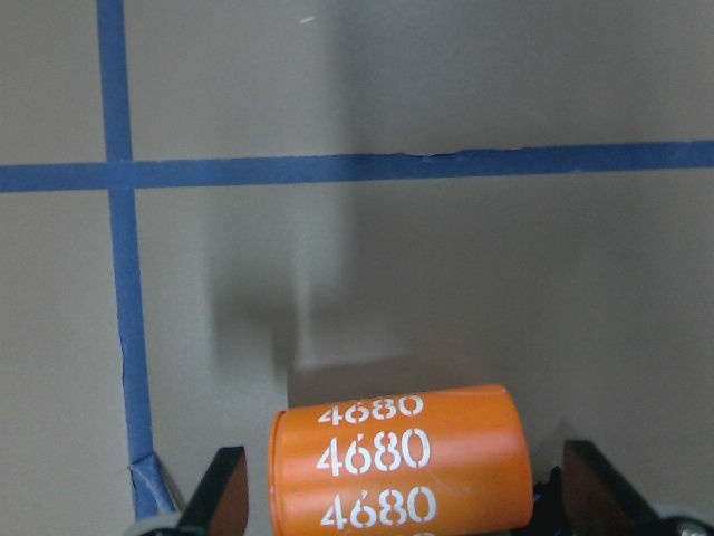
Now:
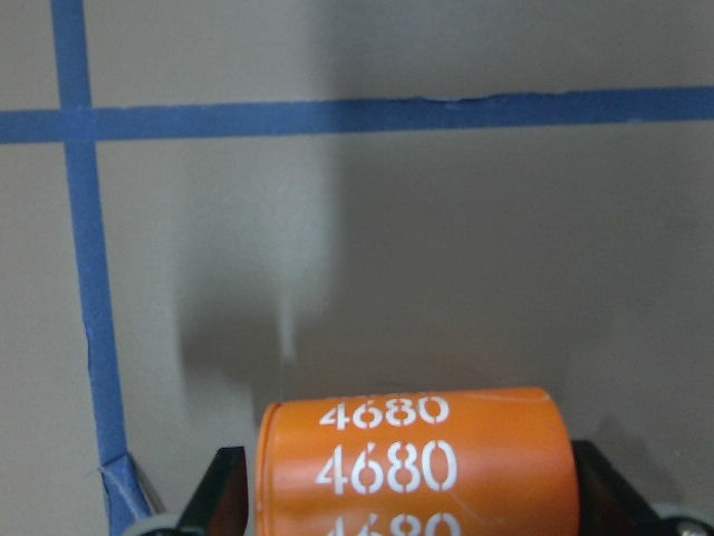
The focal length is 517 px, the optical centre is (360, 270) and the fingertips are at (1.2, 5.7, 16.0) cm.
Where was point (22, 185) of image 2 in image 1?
[72, 225]
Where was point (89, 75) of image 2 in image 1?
[131, 135]
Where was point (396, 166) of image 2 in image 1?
[382, 208]
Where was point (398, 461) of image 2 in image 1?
[382, 446]
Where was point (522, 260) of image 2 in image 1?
[487, 285]
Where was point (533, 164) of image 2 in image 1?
[494, 206]
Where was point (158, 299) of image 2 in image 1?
[184, 320]
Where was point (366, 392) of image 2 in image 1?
[357, 397]
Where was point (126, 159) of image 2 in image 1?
[160, 203]
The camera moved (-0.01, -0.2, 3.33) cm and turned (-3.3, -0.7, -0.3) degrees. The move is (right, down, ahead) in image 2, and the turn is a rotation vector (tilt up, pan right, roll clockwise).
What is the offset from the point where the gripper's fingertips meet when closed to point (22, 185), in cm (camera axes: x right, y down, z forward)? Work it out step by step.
In image 1: (72, 225)
Lens distortion: small
Corrected for the turn = (72, 225) rotated by (3.3, 0.7, 0.3) degrees = (79, 194)
Disparity in x = 79 − 22 = 57 px
Pixels from centre = 79 − 360 = -281 px
Depth = (focal length × move right − pixels from centre × move ahead) / disparity = (517 × (-0.01) − (-281) × 3.33) / 57 = (-5.17 − (-935.73)) / 57 = 930.56 / 57 = 16.3 cm
Right of the camera = (x − centre x) × depth / focal length = (22 − 360) × 16.3 / 517 = -10.7 cm
Down from the camera = (y − centre y) × depth / focal length = (185 − 270) × 16.3 / 517 = -2.7 cm
From the fingertips = (right, down, depth) − fingertips = (-10.7, -2.7, 16.3) − (1.2, 5.7, 16.0) = (-11.9, -8.4, 0.3) cm
Would the fingertips close on that exact spot? no
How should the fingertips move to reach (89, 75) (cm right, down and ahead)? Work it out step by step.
In image 1: (131, 135)
Lens distortion: small
Corrected for the turn = (131, 135) rotated by (3.3, 0.7, 0.3) degrees = (136, 102)
Disparity in x = 136 − 89 = 47 px
Pixels from centre = 136 − 360 = -224 px
Depth = (focal length × move right − pixels from centre × move ahead) / disparity = (517 × (-0.01) − (-224) × 3.33) / 47 = (-5.17 − (-745.92)) / 47 = 740.75 / 47 = 15.8 cm
Right of the camera = (x − centre x) × depth / focal length = (89 − 360) × 15.8 / 517 = -8.3 cm
Down from the camera = (y − centre y) × depth / focal length = (75 − 270) × 15.8 / 517 = -6.0 cm
From the fingertips = (right, down, depth) − fingertips = (-8.3, -6.0, 15.8) − (1.2, 5.7, 16.0) = (-9.5, -11.7, -0.2) cm
Would the fingertips close on that exact spot? no
